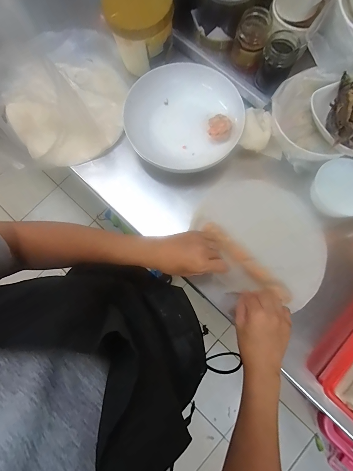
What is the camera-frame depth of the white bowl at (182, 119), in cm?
47.1
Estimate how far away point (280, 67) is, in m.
0.460
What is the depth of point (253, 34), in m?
0.460
